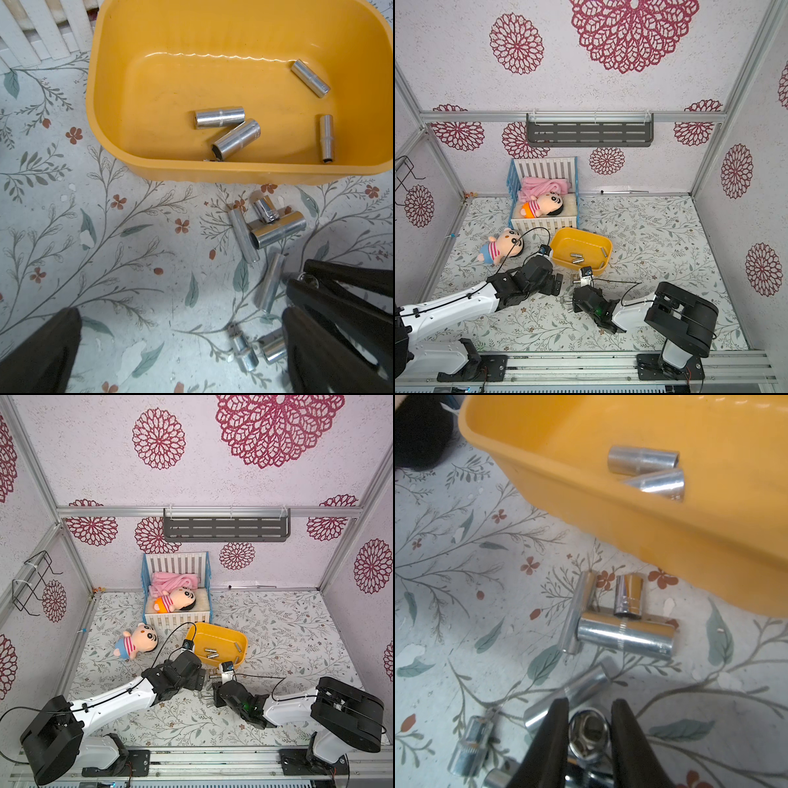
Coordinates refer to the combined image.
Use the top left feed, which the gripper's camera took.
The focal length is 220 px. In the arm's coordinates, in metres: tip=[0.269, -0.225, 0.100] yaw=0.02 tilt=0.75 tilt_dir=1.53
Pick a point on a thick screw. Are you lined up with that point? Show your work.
Thick screw: at (277, 229)
Going straight down, the gripper lands at: (181, 291)
Offset right in the image ≈ 0.085 m
Offset up in the image ≈ 0.047 m
Image right, in the arm's axes = (cos(yaw), sin(yaw)) = (cos(0.02), sin(0.02)) = (1.000, 0.020)
Image up, in the arm's axes = (-sin(yaw), cos(yaw)) = (-0.020, 1.000)
Move = offset right × image right + offset up × image up = 0.085 × (1.000, 0.020) + 0.047 × (-0.020, 1.000) = (0.084, 0.049) m
Goal = tip + move = (0.269, -0.225) + (0.084, 0.049) = (0.353, -0.176) m
Length of the move = √(0.084² + 0.049²) = 0.097 m
Lined up (within 0.02 m)? 0.097 ≥ 0.02, so no
